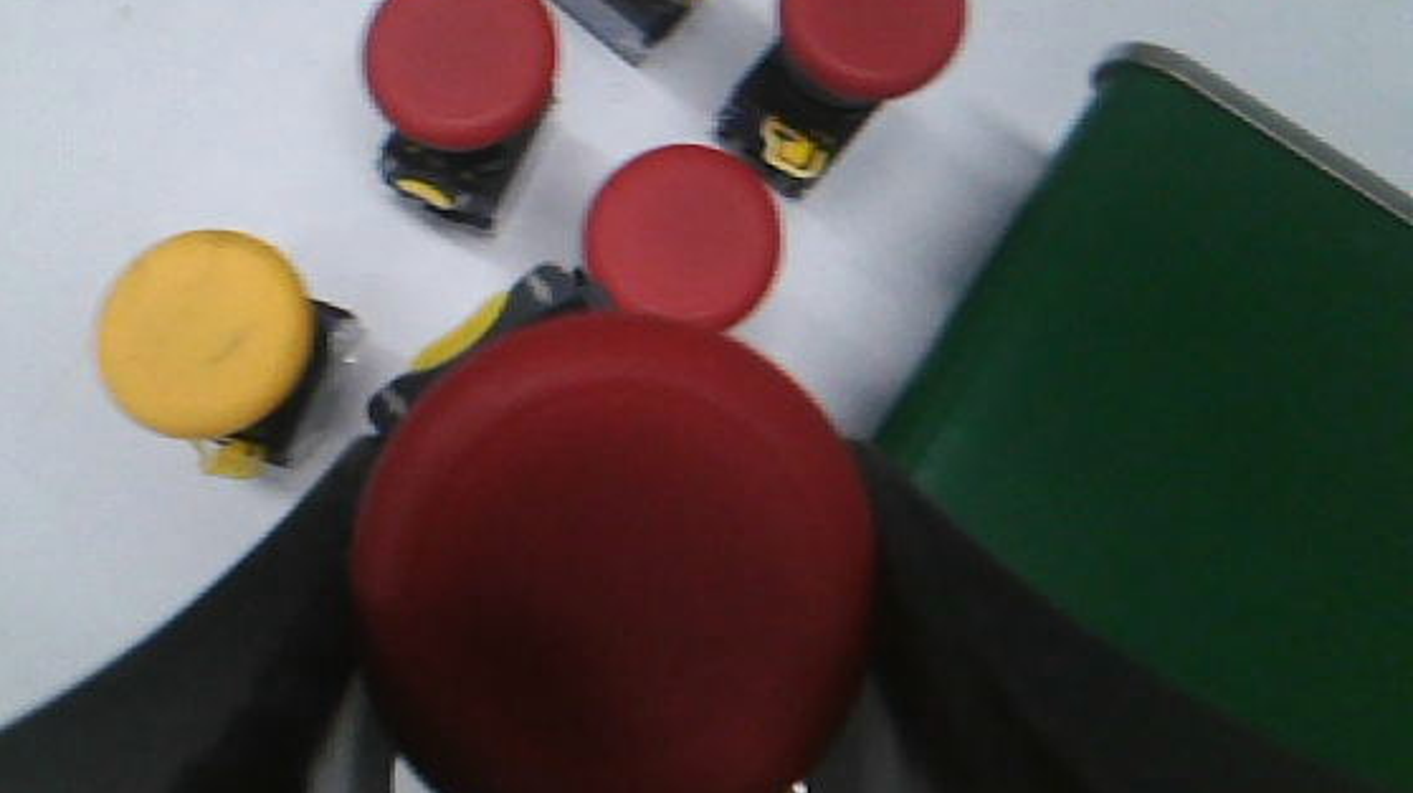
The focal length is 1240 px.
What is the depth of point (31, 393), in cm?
29.2
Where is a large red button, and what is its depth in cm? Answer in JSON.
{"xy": [611, 571], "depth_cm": 9.3}
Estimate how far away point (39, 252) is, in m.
0.299
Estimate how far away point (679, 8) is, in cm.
28.9
